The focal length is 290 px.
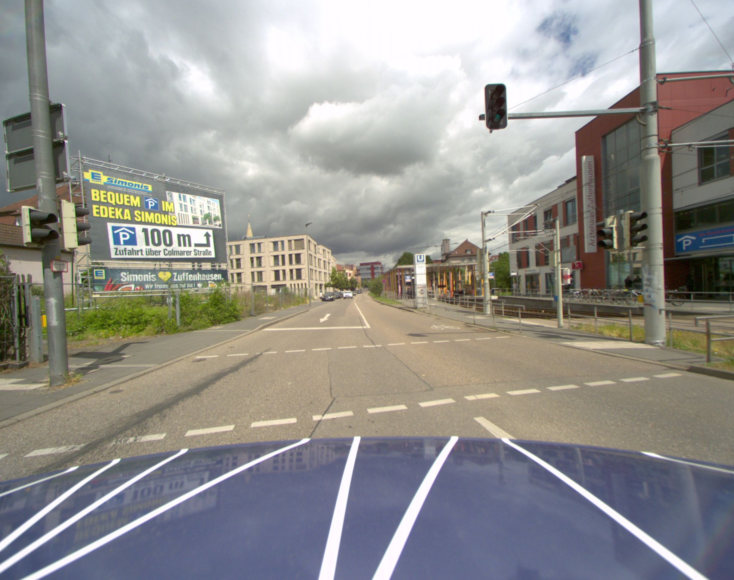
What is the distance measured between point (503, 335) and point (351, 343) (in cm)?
519

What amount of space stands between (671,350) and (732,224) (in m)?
20.0

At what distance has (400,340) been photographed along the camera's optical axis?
9503mm

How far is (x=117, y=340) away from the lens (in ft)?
32.5

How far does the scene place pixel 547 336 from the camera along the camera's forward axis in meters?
9.60

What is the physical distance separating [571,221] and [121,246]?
1536 inches

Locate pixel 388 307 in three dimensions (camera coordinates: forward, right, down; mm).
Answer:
(26031, 1818, 1619)

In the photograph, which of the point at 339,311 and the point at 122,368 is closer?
the point at 122,368

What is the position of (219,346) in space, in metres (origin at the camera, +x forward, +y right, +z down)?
(8.83, -4.64, 1.78)

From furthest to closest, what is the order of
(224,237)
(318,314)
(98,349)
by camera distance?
(318,314), (224,237), (98,349)

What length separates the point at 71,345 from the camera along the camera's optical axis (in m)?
9.39

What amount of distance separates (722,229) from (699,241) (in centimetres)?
144

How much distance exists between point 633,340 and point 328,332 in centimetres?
950

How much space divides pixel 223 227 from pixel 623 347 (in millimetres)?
18126

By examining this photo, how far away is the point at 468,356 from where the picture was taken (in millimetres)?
7199

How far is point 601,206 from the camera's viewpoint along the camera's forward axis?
26760 mm

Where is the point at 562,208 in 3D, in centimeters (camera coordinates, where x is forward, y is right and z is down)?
(3327, 2190, -908)

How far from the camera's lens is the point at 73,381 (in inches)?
199

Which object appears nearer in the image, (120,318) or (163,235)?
(120,318)

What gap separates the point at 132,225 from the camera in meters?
13.0

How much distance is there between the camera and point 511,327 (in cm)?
1208

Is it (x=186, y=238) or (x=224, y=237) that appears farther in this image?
(x=224, y=237)

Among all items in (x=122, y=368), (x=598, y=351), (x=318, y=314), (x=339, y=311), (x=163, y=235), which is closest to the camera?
(x=122, y=368)
